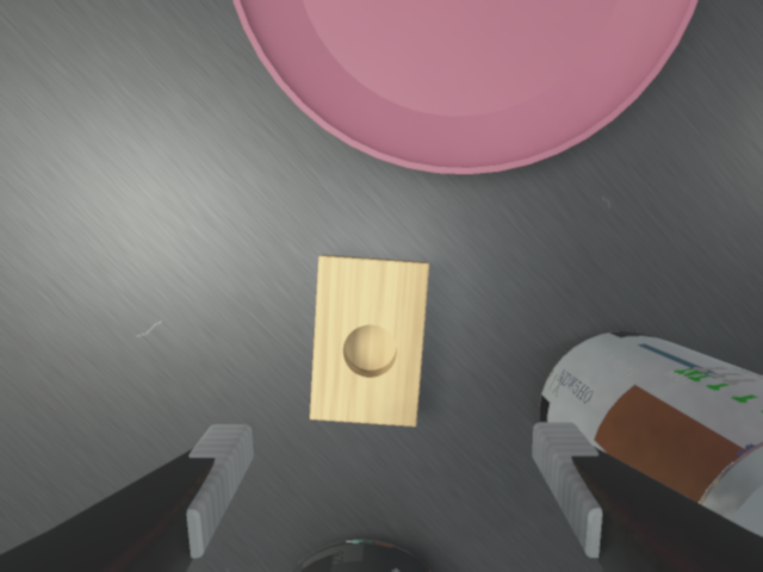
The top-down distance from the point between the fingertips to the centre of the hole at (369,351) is 9 millimeters.
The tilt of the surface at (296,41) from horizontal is 21 degrees.
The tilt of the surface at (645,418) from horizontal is 90 degrees.
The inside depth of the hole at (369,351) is 11 millimeters.
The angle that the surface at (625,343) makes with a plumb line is 0 degrees.
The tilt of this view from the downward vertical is 6 degrees.
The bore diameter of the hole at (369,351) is 23 millimeters.
